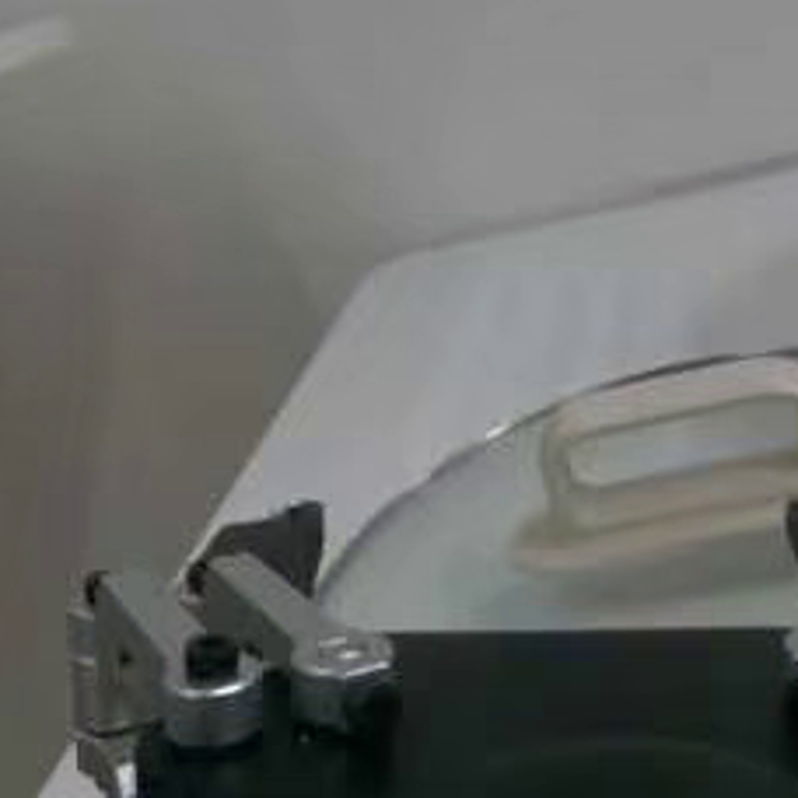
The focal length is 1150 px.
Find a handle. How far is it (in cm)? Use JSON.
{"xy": [747, 481], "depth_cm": 34.7}
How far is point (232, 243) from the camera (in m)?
0.781
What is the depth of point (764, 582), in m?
0.354
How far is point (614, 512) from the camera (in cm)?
34.9
